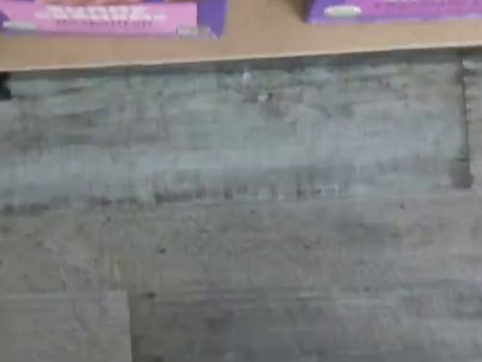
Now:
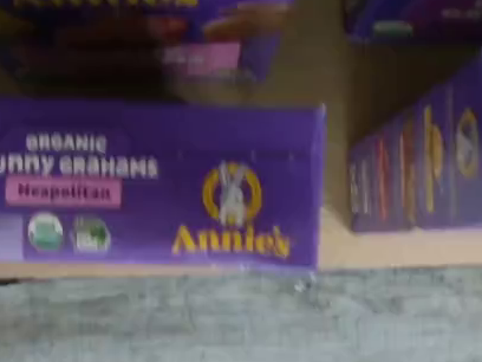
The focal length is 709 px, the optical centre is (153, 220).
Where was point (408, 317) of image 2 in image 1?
[357, 121]
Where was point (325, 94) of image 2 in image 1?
out of view
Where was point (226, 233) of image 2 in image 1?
out of view
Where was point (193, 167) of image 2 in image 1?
out of view
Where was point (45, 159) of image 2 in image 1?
out of view
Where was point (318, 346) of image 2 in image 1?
[278, 148]
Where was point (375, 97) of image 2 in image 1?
out of view
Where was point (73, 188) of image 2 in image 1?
out of view
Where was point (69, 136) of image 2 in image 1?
out of view
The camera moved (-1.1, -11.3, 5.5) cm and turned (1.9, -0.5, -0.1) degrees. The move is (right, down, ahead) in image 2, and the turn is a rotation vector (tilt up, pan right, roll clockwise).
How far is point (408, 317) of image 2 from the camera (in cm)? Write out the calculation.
In image 1: (357, 121)
Lens distortion: small
Corrected for the turn = (357, 121) rotated by (-1.9, 0.5, 0.1) degrees = (363, 145)
Disparity in y = 145 - 317 = -172 px
Pixels from centre = 145 - 220 = -75 px
Depth = (focal length · move down - pixels from centre · move ahead) / disparity = (709 · (-11.3) - (-75) · 5.5) / (-172) = (-8011.7 - (-412.5)) / (-172) = -7599.2 / (-172) = 44.2 cm
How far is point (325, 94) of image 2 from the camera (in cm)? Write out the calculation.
In image 1: out of view, so can't triangulate
Depth by eye ≈ 38.8 cm
